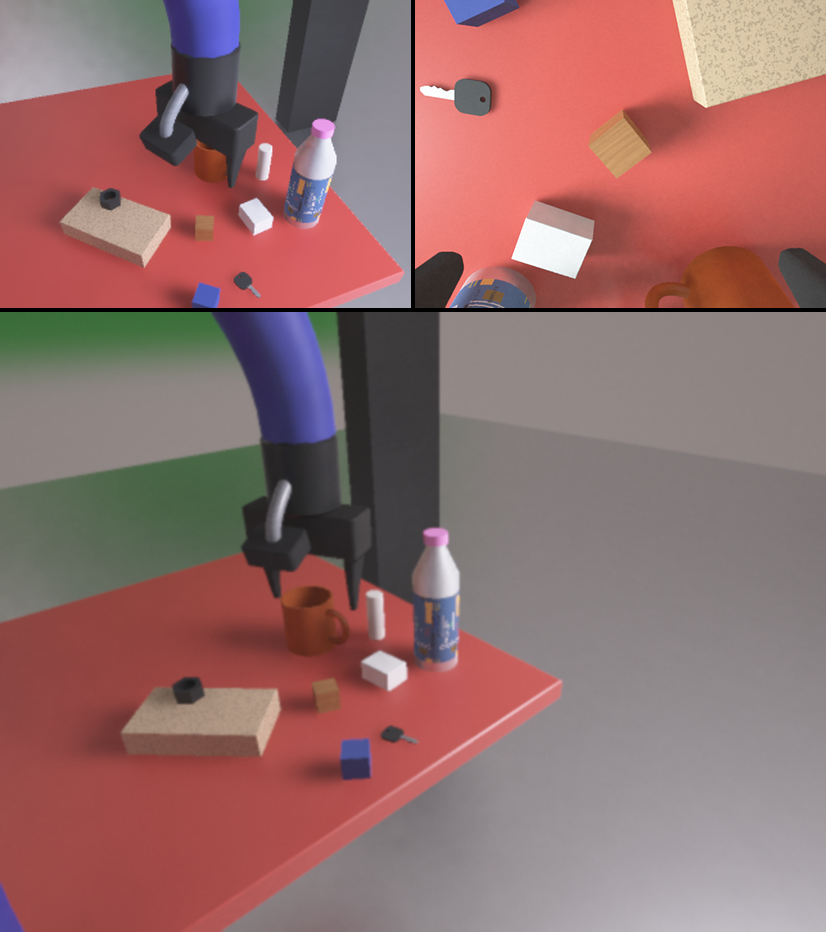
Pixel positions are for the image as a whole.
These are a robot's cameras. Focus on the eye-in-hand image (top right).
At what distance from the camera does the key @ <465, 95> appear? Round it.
0.22 m
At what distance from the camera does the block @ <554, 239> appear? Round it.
0.23 m
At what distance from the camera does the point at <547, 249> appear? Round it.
0.23 m
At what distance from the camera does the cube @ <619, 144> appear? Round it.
0.21 m
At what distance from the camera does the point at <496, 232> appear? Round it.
0.26 m
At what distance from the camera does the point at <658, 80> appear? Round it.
0.22 m
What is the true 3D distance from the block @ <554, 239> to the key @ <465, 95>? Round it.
0.12 m
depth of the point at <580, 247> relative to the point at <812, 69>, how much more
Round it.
0.04 m
